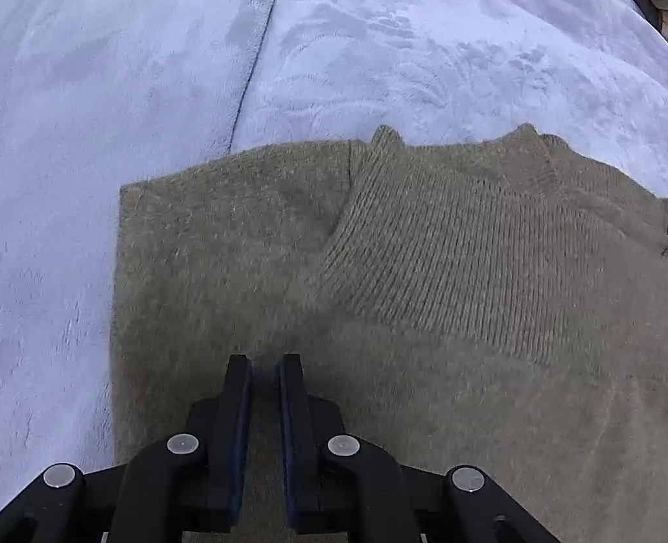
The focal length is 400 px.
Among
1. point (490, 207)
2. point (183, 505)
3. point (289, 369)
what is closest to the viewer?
point (183, 505)

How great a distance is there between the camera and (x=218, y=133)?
0.156 metres

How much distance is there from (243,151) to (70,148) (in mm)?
78

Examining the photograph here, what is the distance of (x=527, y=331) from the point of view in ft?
0.485

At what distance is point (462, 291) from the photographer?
0.147 meters

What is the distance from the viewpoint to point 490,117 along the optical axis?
7.12 inches

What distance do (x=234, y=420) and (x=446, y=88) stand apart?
174 mm

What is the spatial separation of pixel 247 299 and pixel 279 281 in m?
0.013

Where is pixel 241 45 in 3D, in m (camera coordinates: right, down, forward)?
(-0.040, -0.107, 0.164)

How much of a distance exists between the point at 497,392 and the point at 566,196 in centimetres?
10.3

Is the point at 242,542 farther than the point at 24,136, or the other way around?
the point at 24,136

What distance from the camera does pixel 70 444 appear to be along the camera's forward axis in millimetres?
119

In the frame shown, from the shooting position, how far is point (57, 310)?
0.428ft

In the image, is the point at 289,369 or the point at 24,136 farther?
the point at 24,136

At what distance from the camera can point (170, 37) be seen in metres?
0.158

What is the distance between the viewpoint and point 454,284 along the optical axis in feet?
0.484

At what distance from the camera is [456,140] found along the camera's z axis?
0.579ft

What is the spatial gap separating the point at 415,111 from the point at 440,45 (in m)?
0.048

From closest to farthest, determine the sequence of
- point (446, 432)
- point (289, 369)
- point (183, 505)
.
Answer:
point (183, 505) < point (289, 369) < point (446, 432)

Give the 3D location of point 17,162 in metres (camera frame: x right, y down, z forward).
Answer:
(-0.138, -0.049, 0.132)

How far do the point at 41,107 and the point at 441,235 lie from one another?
0.613 feet

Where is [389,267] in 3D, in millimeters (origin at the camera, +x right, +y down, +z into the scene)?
(20, -1, 145)

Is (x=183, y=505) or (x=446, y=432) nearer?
(x=183, y=505)
